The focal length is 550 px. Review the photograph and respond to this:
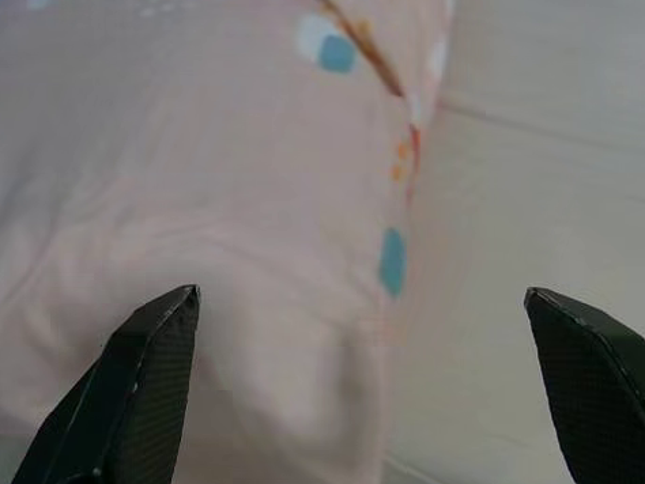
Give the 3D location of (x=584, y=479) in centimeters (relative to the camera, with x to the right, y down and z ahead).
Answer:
(4.3, 3.9, 8.7)

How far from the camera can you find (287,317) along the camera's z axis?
0.750 ft

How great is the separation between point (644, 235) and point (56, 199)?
34.1 centimetres

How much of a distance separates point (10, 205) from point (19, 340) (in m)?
0.07

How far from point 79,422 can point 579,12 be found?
484 mm

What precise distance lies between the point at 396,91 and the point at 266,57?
8.3 centimetres

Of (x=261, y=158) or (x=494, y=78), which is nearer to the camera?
(x=261, y=158)

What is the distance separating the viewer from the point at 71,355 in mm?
233

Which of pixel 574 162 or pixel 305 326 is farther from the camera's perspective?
pixel 574 162

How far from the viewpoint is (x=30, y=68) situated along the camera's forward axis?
295 mm

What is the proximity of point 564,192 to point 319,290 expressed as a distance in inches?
8.18

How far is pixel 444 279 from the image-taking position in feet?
1.07

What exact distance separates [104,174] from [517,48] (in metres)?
0.33

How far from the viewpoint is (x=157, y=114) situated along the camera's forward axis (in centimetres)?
26.6

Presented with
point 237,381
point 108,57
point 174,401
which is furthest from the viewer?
point 108,57

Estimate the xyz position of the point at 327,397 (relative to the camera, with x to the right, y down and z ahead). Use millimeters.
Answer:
(3, 66, 227)

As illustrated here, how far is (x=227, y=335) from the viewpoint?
0.23 metres

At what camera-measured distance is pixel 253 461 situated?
9.08 inches

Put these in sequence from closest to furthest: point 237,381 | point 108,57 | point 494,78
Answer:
1. point 237,381
2. point 108,57
3. point 494,78

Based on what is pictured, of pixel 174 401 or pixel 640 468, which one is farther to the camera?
pixel 174 401

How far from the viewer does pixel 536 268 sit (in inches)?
12.86

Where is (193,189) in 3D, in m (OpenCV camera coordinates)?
(-0.059, -0.025, 0.246)

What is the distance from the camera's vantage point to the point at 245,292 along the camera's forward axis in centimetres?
22.9
